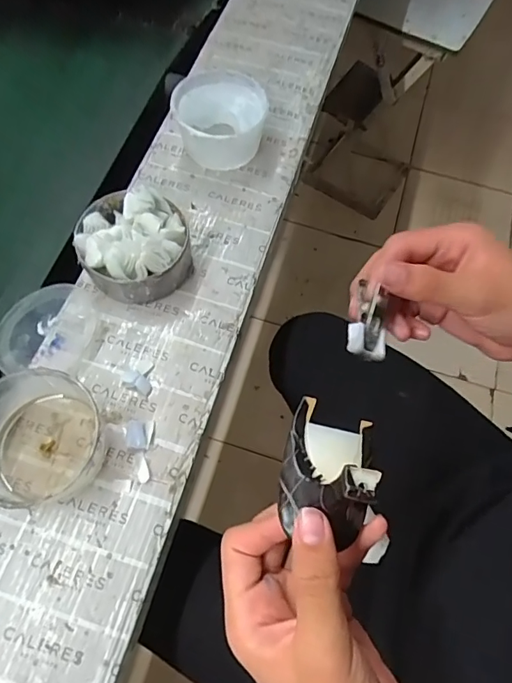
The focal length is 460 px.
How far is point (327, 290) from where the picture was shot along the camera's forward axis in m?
1.562

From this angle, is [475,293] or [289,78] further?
[289,78]

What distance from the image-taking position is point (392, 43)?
4.108ft

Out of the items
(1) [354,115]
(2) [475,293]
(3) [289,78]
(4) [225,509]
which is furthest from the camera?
(1) [354,115]

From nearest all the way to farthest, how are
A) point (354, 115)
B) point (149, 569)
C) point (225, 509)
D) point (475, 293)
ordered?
point (475, 293) < point (149, 569) < point (225, 509) < point (354, 115)

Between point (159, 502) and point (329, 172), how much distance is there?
1527mm

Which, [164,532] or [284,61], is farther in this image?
[284,61]

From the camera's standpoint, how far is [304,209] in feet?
5.476

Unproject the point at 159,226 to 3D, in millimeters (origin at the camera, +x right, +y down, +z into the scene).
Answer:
(-107, -127, 510)

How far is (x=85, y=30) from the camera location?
71.3 centimetres

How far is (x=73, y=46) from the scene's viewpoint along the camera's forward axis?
0.710 meters

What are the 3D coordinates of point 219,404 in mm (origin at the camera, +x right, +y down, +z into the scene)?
(-107, 186, 1369)

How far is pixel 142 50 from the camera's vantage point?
2.450 ft

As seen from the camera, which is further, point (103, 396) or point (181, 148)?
point (181, 148)

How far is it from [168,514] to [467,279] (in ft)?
1.087

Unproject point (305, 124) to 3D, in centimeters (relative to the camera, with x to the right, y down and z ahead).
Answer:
(7.1, -31.0, 66.1)

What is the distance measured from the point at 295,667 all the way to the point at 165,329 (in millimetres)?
362

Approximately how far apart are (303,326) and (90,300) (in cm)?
33.2

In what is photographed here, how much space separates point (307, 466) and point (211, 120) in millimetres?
513

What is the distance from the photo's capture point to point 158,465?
45.3 cm

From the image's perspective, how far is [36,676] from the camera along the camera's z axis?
381mm

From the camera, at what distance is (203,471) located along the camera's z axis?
128.0 cm

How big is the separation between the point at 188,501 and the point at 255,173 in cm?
91.1
